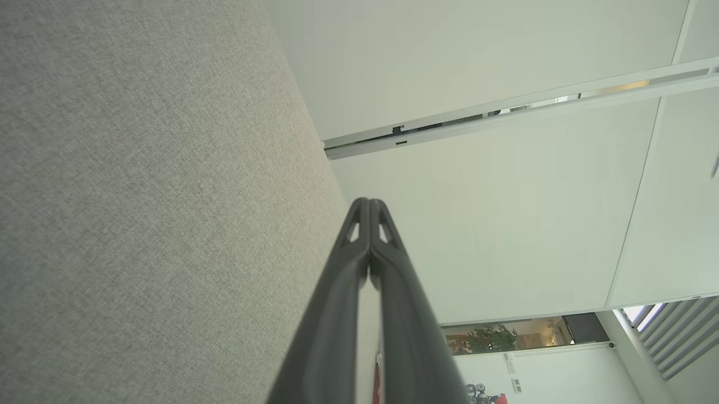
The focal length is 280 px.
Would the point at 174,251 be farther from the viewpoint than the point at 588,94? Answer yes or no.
No
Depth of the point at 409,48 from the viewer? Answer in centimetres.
Roughly 70.9 centimetres
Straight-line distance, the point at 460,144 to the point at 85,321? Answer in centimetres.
Roughly 87.7 centimetres
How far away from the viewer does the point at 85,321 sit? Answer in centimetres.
Roughly 12.9 centimetres
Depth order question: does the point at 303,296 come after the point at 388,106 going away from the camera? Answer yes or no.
No
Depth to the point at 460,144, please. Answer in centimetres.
Roughly 85.0 centimetres
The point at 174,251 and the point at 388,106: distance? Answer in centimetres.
Roughly 72.0 centimetres
